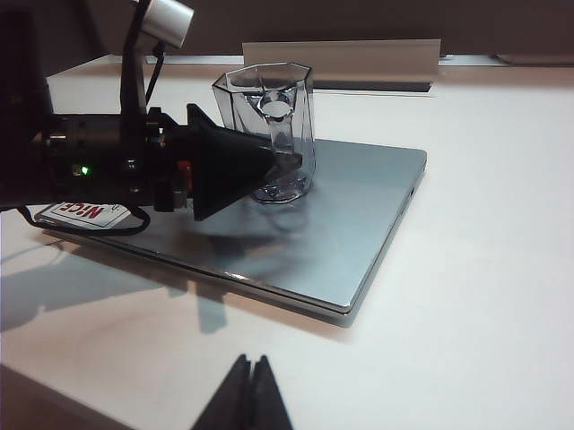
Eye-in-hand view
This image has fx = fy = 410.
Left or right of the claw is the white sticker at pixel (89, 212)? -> left
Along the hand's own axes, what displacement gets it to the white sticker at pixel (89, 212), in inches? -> 7.4in left, 4.7in down and 10.4in forward
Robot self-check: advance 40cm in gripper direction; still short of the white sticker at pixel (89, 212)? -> no
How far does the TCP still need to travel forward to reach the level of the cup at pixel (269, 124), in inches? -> 9.0in
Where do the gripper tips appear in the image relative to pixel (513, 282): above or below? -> below
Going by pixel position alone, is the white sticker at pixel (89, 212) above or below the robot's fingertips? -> above
